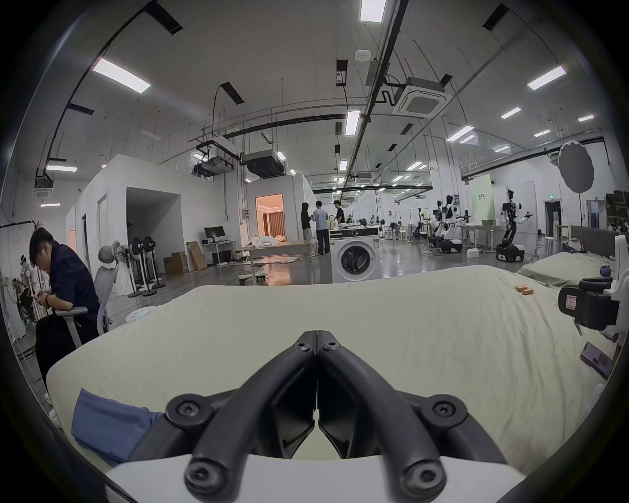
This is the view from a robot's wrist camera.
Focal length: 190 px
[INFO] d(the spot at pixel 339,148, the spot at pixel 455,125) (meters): 5.66
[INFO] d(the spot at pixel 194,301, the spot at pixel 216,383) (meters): 0.65
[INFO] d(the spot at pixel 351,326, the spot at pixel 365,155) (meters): 9.37
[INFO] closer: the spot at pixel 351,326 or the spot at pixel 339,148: spot at pixel 351,326
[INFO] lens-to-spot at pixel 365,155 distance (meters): 8.14
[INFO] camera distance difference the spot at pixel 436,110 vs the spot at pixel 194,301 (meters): 1.77
